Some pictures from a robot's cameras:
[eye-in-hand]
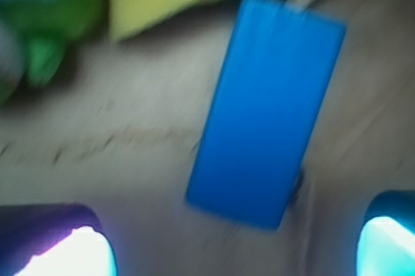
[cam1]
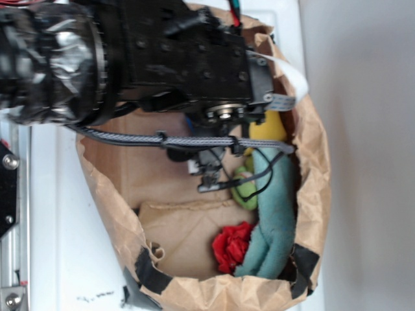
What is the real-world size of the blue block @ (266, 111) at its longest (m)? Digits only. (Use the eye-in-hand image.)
0.063

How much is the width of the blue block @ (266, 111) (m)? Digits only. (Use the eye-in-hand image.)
0.030

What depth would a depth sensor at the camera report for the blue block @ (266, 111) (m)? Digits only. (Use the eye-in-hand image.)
0.097

